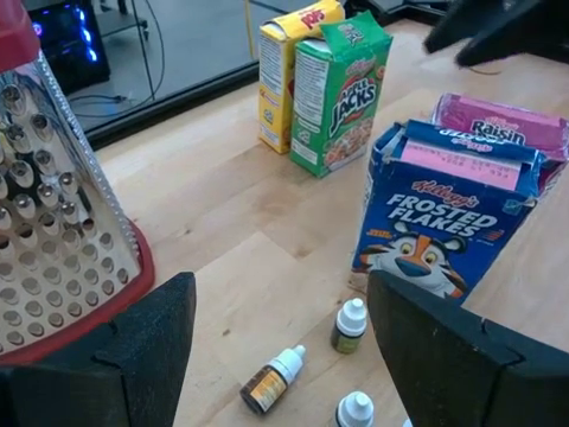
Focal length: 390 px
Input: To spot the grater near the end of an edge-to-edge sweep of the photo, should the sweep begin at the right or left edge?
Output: right
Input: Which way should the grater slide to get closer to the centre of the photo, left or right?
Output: right
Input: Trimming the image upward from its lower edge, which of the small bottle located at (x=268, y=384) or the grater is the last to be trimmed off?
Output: the grater
